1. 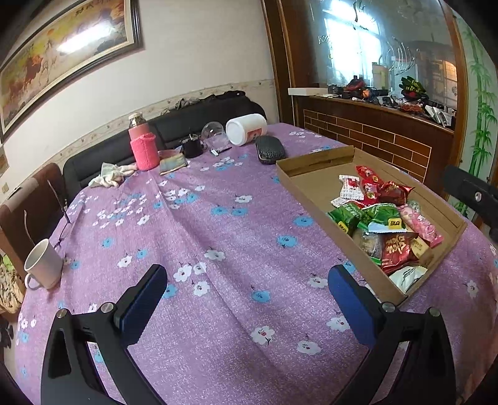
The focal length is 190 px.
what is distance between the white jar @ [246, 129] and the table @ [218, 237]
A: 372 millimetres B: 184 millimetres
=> A
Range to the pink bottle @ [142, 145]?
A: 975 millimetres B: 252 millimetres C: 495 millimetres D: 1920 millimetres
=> C
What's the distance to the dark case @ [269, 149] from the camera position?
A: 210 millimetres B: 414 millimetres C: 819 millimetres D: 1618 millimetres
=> B
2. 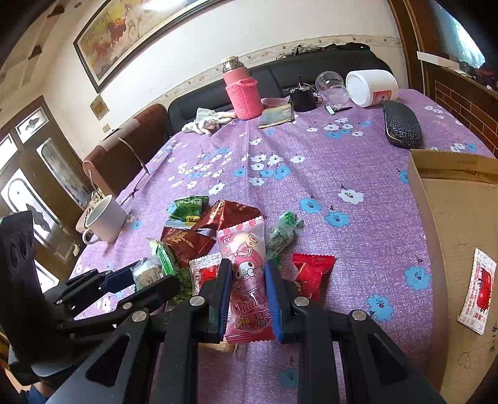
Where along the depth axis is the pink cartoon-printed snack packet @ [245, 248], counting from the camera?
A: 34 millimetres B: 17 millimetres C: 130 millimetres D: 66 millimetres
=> C
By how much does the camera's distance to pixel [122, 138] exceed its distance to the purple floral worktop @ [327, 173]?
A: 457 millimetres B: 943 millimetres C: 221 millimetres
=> B
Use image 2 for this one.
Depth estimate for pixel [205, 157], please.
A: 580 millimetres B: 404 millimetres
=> B
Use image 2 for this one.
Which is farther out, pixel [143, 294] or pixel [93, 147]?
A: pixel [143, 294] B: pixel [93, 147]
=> B
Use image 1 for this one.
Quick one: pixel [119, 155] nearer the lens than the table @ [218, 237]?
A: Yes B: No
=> B
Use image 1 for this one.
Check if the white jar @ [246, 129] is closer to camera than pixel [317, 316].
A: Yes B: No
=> B
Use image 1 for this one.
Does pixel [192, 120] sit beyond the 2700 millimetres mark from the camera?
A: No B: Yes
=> A
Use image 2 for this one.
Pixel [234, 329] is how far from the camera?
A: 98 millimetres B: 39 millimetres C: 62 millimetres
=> A
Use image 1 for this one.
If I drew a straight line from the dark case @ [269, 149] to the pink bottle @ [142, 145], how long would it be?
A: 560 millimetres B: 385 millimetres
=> B
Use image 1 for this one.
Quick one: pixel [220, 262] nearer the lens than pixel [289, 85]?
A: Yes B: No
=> A
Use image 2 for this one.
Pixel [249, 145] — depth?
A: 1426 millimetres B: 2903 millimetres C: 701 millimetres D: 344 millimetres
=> D
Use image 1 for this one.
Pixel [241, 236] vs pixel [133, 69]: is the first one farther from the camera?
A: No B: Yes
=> A
